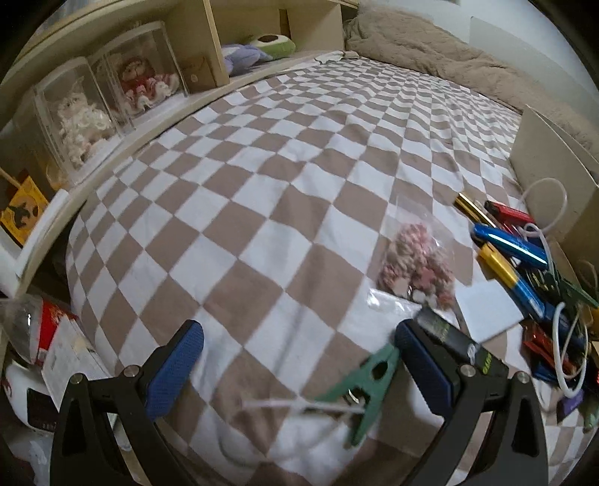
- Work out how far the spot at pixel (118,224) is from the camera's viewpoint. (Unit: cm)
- 18.0 cm.
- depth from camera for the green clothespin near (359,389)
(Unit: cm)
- 9.3 cm.
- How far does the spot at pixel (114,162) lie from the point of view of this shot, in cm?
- 25.1 cm.
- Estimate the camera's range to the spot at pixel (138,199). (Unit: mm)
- 195 mm.
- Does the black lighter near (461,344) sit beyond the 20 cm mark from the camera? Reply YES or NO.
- NO.
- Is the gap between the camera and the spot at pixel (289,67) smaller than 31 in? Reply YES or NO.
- YES.
